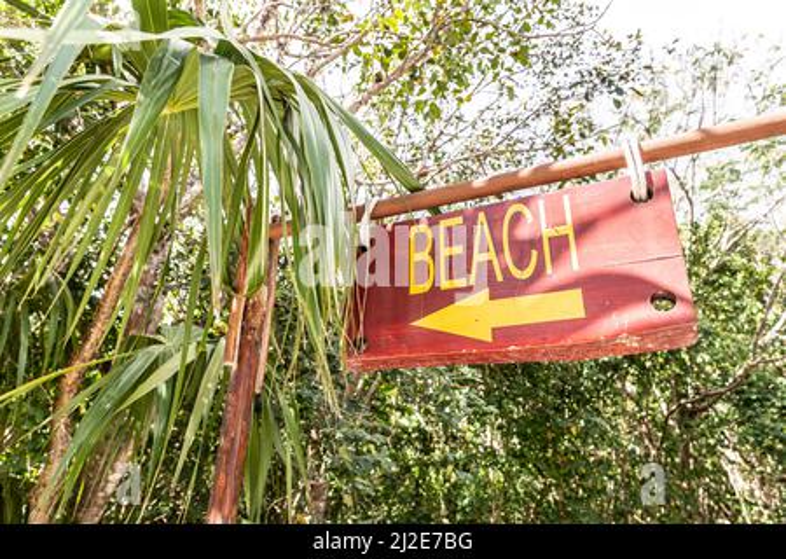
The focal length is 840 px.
Distance of the yellow arrow from the lens?
1: 146 cm
2: 92 cm
1: 146 cm
Could you estimate how much farther the palm tree trunk at x=77, y=376 is from the camera than the green leaf at x=213, y=156?
1: 137 cm
2: 41 cm
3: 75 cm
1: 137 cm
Checking: how far is the wooden pole at x=579, y=165 from my camera right now?
1: 154 cm
2: 240 cm
3: 99 cm
4: 63 cm
1: 154 cm
